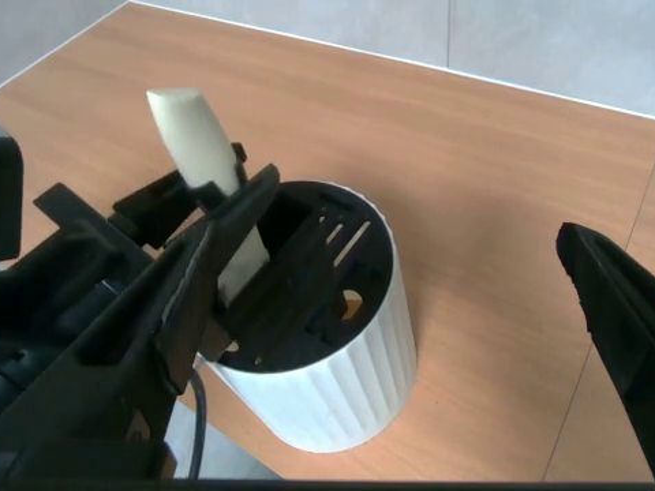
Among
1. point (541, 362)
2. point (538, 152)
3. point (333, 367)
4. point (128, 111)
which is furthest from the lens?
point (128, 111)

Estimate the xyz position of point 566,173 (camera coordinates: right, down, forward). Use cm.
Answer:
(30.2, -9.0, 54.1)

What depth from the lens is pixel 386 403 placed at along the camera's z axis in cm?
36.5

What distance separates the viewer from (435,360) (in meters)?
0.442

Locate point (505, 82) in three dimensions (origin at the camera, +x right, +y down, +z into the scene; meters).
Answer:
(0.255, -0.234, 0.621)

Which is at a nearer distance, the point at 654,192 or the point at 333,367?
the point at 333,367

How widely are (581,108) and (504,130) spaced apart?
0.346ft

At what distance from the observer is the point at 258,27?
84.1cm

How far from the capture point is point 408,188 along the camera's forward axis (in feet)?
1.907

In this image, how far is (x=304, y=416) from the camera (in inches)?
12.57

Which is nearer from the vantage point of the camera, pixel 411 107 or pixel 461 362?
pixel 461 362

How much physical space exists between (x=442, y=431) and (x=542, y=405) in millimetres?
95

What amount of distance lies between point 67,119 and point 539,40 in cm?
79.5

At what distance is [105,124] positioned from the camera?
81.5 cm

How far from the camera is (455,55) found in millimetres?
639

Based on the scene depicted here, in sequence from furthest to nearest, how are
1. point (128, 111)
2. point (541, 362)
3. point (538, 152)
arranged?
point (128, 111), point (538, 152), point (541, 362)

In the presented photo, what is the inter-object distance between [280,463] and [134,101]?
696 millimetres

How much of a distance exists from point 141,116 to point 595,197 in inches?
28.55

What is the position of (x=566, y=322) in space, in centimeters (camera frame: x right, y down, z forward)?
(24.3, 7.8, 43.6)

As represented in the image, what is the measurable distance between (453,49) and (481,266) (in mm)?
338

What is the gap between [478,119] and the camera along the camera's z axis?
61.4 centimetres

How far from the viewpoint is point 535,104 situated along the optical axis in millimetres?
594

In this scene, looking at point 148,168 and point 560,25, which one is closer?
point 560,25
